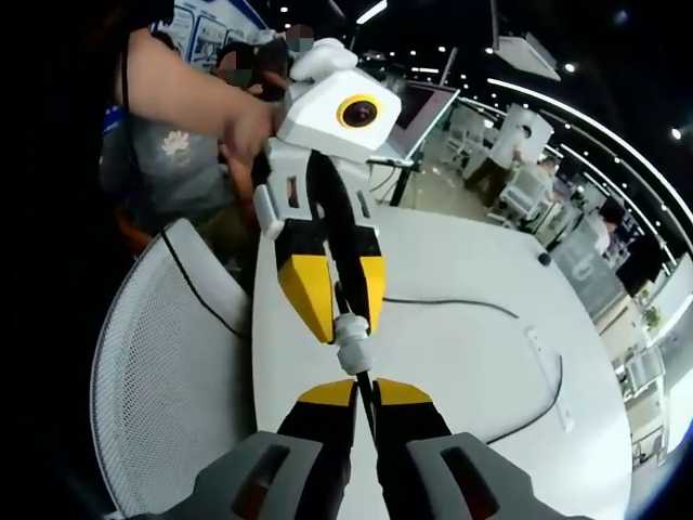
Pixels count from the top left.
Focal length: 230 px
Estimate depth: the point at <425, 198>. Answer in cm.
268.3

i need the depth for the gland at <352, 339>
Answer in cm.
11.9

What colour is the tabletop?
The tabletop is white.

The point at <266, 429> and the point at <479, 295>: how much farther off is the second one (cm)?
26.9

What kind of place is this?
It looks like an indoor office or lab with desks and chairs.

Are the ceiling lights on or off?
The ceiling lights are on.

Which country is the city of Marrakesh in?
Marrakesh is in Morocco.

